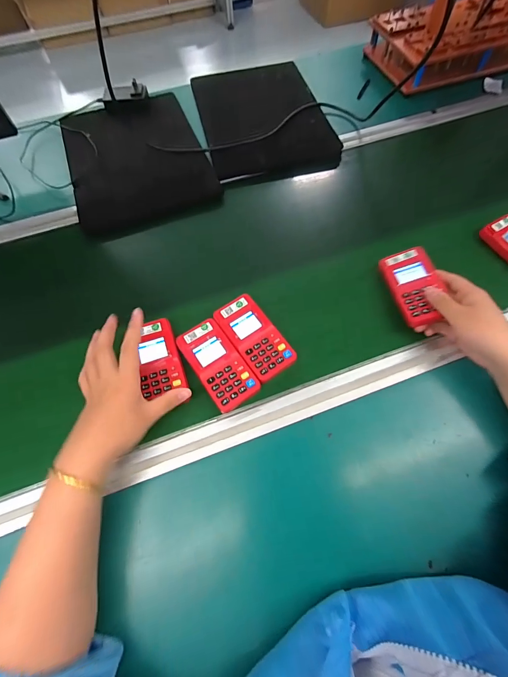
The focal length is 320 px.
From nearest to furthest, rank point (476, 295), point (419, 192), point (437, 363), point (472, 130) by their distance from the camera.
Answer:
point (476, 295) < point (437, 363) < point (472, 130) < point (419, 192)

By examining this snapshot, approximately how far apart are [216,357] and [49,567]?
26.0 centimetres

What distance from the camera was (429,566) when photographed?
0.33m

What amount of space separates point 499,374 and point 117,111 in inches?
31.74

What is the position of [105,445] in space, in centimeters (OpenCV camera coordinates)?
(-15.2, 10.9, 32.6)

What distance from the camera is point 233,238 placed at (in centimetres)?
77.4

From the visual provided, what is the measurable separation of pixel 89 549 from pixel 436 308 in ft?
1.57

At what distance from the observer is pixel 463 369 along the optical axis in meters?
0.41

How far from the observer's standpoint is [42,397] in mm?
554

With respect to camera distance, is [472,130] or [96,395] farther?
[472,130]

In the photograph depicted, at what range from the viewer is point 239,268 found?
2.642ft

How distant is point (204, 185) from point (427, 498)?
1.831 feet

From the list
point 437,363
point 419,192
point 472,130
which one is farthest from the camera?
point 419,192

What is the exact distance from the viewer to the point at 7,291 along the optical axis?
0.83 metres

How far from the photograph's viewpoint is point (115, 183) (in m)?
0.57

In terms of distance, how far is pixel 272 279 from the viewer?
82.1 cm

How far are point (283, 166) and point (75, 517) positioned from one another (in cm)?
61.5

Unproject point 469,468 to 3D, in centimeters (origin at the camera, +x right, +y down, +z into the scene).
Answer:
(25.3, 15.3, 37.2)

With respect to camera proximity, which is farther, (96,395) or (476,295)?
(476,295)

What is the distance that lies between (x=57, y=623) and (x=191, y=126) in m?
0.77

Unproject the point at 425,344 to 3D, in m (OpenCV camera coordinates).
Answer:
(0.243, 0.009, 0.451)

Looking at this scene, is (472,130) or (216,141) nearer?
(216,141)

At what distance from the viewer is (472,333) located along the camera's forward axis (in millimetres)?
387
